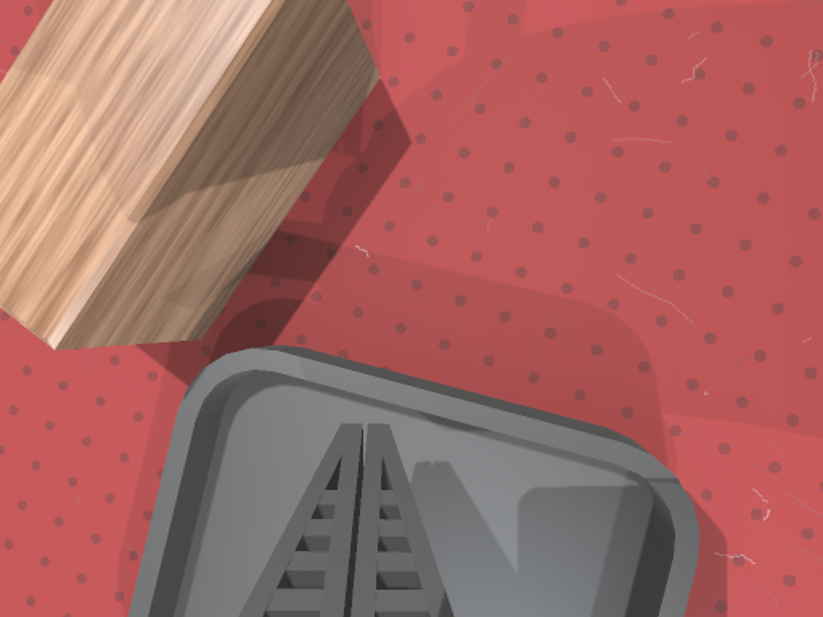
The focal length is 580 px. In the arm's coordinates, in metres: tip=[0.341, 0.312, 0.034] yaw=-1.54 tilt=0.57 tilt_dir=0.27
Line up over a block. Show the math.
Block: pixel (161, 156)
Where the gripper would land: (400, 417)
Offset right in the image ~ -0.037 m
Offset up in the image ~ 0.056 m
Image right, in the arm's axes = (cos(yaw), sin(yaw)) = (cos(-1.54), sin(-1.54)) = (0.031, -1.000)
Image up, in the arm's axes = (-sin(yaw), cos(yaw)) = (1.000, 0.031)
Move = offset right * image right + offset up * image up = -0.037 * (0.031, -1.000) + 0.056 * (1.000, 0.031) = (0.055, 0.039) m
New position = tip + move = (0.341, 0.312) + (0.055, 0.039) = (0.396, 0.351) m
Length of the move = sqrt(0.055**2 + 0.039**2) = 0.067 m
Lined up before moving (within 0.02 m)? 0.067 >= 0.02, so no
